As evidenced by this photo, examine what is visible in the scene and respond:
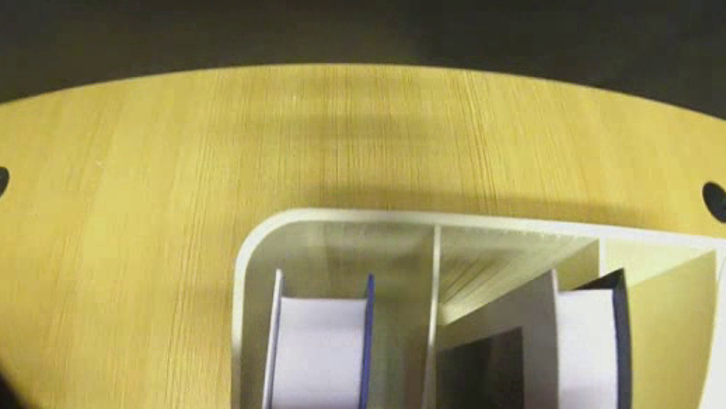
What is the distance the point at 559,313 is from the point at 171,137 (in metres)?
0.408

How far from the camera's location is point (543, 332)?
14.7 cm

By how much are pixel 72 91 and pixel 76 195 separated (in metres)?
0.173

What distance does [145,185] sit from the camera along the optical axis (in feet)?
1.327

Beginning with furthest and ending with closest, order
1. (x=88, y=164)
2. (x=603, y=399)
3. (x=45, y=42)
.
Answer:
(x=88, y=164) → (x=45, y=42) → (x=603, y=399)

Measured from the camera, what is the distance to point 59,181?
1.331 ft

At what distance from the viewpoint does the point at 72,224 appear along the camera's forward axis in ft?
1.259

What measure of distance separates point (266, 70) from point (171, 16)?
0.456ft

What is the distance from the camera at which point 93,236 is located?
0.379 m

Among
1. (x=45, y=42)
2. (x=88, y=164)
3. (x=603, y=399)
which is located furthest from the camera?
(x=88, y=164)

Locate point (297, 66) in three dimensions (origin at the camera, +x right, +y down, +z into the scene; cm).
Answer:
(-6.6, -17.5, 47.6)

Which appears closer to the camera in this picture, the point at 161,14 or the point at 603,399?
the point at 603,399

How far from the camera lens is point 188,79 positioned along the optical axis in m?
0.466

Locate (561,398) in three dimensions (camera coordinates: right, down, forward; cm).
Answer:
(6.9, 6.8, 12.6)

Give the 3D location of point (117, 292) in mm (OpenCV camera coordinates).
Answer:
(-221, 84, 355)

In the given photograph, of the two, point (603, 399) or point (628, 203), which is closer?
point (603, 399)

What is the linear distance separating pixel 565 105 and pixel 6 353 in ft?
2.204

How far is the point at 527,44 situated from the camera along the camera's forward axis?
1.298ft

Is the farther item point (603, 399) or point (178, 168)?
point (178, 168)

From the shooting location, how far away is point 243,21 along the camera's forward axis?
0.374 meters

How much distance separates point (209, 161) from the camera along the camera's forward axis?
0.418m

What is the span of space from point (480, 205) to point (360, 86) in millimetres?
186

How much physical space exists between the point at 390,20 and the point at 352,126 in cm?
12.6
